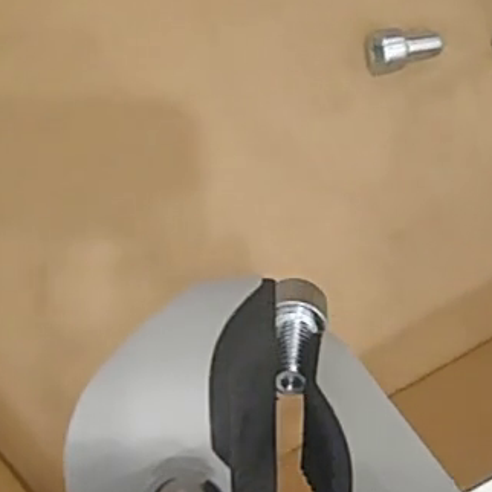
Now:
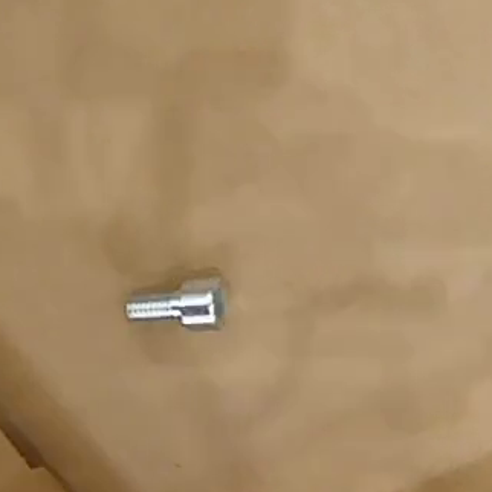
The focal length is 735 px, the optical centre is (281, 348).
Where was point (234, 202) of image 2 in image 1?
[94, 200]
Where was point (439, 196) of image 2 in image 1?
[235, 189]
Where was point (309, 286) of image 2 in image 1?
[152, 259]
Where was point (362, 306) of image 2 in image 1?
[192, 272]
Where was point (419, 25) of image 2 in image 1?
[205, 76]
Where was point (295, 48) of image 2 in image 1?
[126, 94]
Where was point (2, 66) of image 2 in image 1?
out of view
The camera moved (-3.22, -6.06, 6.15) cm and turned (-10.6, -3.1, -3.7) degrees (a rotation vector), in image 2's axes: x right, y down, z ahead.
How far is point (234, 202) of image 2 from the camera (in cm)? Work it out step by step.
Match in image 1: (94, 200)
Lens distortion: small
Corrected for the turn = (94, 200) rotated by (10.6, 3.1, 3.7) degrees = (141, 43)
Parallax in y = 43 - 202 = -159 px
Pixels from centre = 43 - 348 = -305 px
Depth = (focal length * move down - pixels from centre * move ahead) / parallax = (735 * (-6.06) - (-305) * 6.15) / (-159) = (-4454.1 - (-1875.75)) / (-159) = -2578.35 / (-159) = 16.2 cm
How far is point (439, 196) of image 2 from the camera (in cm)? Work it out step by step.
Match in image 1: (235, 189)
Lens distortion: small
Corrected for the turn = (235, 189) rotated by (10.6, 3.1, 3.7) degrees = (289, 38)
Parallax in y = 38 - 196 = -158 px
Pixels from centre = 38 - 348 = -310 px
Depth = (focal length * move down - pixels from centre * move ahead) / parallax = (735 * (-6.06) - (-310) * 6.15) / (-158) = (-4454.1 - (-1906.5)) / (-158) = -2547.6 / (-158) = 16.1 cm
